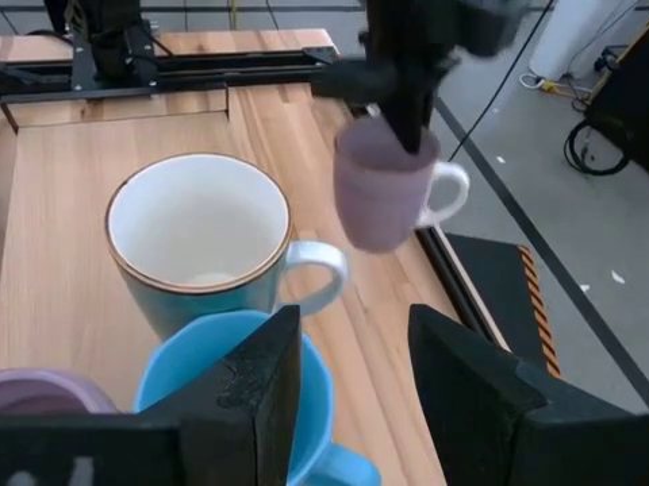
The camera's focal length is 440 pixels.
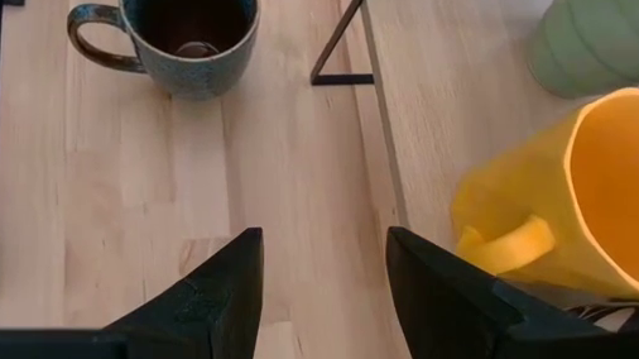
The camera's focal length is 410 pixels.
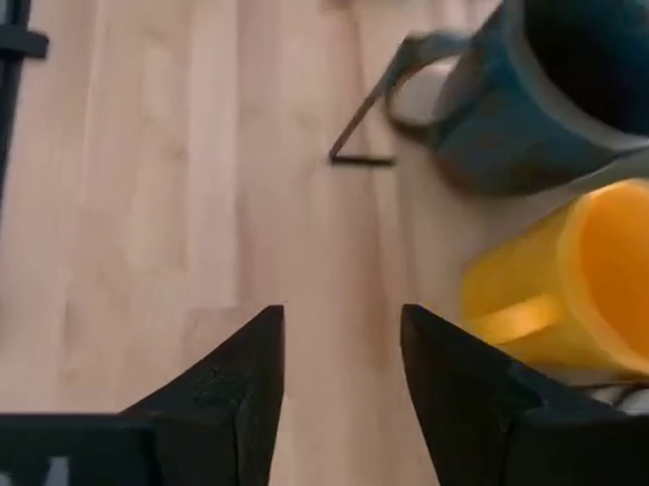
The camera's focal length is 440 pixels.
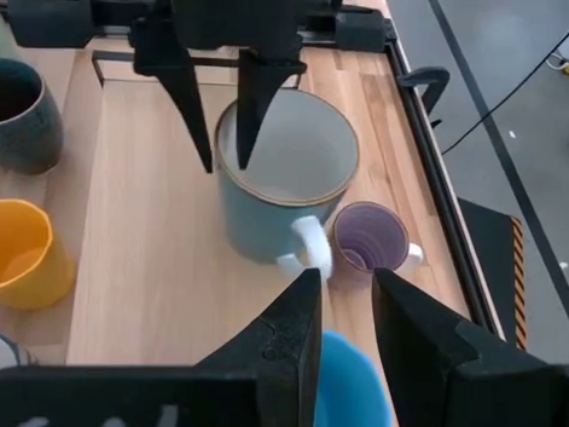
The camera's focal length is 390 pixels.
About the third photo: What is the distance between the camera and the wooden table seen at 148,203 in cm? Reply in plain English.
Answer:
The distance from the camera to the wooden table seen at 148,203 comes out to 38.8 cm.
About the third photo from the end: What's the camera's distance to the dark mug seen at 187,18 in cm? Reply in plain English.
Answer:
Looking through the camera, the dark mug seen at 187,18 is about 35.2 cm away.
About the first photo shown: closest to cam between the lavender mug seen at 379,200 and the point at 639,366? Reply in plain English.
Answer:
The nearer to the camera, of the lavender mug seen at 379,200 and the point at 639,366, is the lavender mug seen at 379,200.
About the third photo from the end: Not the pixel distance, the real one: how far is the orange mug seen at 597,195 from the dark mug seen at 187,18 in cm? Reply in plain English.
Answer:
The orange mug seen at 597,195 and the dark mug seen at 187,18 sit about 32.8 cm from each other.
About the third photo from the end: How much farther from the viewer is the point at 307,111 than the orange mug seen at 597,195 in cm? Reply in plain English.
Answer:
The extra depth of the point at 307,111 over the orange mug seen at 597,195 is 17.8 cm.
